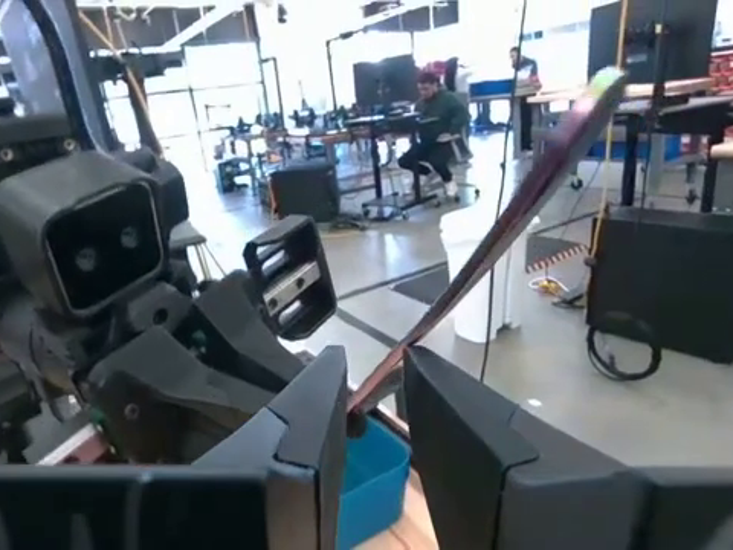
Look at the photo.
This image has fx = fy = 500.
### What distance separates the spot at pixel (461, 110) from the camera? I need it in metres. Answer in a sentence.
The distance from the camera to the spot at pixel (461, 110) is 4.46 m.

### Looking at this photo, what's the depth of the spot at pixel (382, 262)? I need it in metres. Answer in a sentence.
The spot at pixel (382, 262) lies at roughly 3.59 m from the camera.

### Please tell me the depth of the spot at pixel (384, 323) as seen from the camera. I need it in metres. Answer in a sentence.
Looking through the camera, the spot at pixel (384, 323) is about 2.71 m away.

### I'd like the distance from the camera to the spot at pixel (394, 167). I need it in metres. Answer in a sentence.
From the lens, the spot at pixel (394, 167) is about 4.98 m away.

